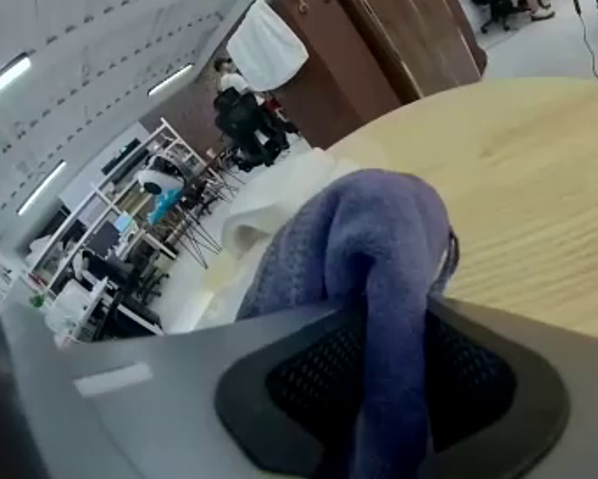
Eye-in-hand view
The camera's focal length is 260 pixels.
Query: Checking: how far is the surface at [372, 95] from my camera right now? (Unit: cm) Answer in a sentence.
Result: Measured from the camera, the surface at [372, 95] is 77.7 cm away.
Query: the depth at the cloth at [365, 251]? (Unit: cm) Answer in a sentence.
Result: The distance between the lens and the cloth at [365, 251] is 10.0 cm.
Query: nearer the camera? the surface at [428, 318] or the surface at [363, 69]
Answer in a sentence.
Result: Of the surface at [428, 318] and the surface at [363, 69], the shallower in depth is the surface at [428, 318].
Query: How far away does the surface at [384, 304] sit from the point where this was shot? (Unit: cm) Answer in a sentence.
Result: The surface at [384, 304] lies at roughly 9.9 cm from the camera.
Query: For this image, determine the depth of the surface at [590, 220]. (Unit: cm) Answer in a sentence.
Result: The surface at [590, 220] appears at a camera distance of 7.7 cm.
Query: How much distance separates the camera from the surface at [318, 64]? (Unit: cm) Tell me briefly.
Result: The camera depth at the surface at [318, 64] is 68.4 cm.
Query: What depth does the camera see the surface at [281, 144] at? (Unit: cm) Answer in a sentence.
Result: The z-distance from the camera to the surface at [281, 144] is 285.8 cm.
